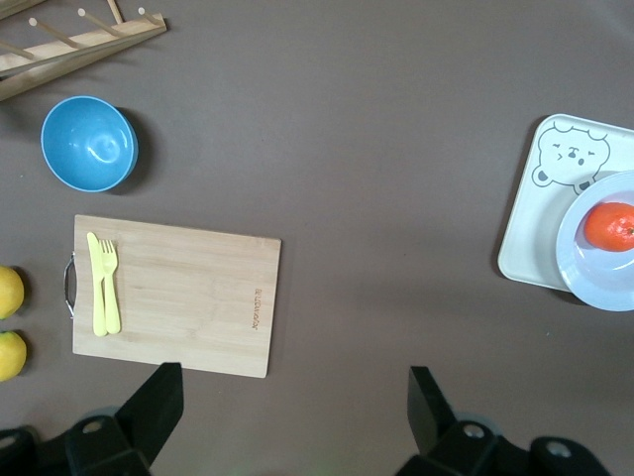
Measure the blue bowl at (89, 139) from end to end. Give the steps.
Physical size: about 13.0 cm
Edges: (56, 175), (119, 113)
Size in pixels = sqrt((119 - 56)^2 + (175 - 113)^2) = 88 px
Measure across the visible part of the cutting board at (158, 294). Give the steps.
Physical size: about 32.6 cm
Edges: (77, 284), (273, 309)
Size in pixels = sqrt((273 - 77)^2 + (309 - 284)^2) = 198 px
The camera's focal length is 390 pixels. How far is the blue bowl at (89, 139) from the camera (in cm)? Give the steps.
Depth = focal length * physical size / size in pixels = 390 * 13.0 / 88 = 57.6 cm
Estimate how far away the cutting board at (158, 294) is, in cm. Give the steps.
Depth = focal length * physical size / size in pixels = 390 * 32.6 / 198 = 64.2 cm
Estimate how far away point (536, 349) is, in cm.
65.3
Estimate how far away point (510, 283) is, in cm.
63.6
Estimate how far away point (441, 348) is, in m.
0.654
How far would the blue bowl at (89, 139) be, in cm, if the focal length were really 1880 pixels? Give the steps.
Depth = focal length * physical size / size in pixels = 1880 * 13.0 / 88 = 277.7 cm
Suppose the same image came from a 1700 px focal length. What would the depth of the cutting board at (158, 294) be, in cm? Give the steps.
Depth = focal length * physical size / size in pixels = 1700 * 32.6 / 198 = 279.9 cm
